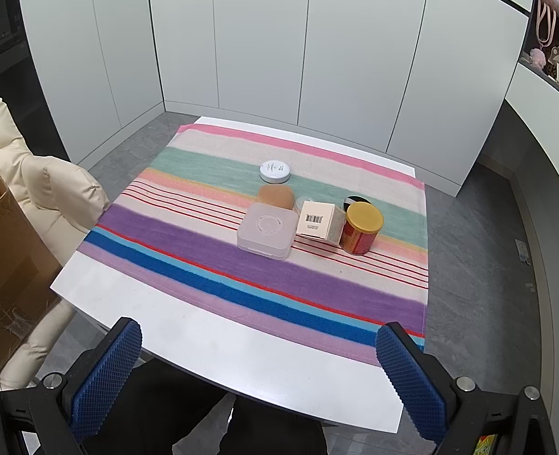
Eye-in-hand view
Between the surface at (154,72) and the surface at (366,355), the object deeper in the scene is the surface at (154,72).
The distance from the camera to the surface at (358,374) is 31 centimeters.
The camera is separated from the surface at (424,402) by 7 centimeters.
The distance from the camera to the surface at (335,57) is 107 centimeters.
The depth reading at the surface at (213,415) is 65 centimeters.
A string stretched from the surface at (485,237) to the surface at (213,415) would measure 138 centimeters.
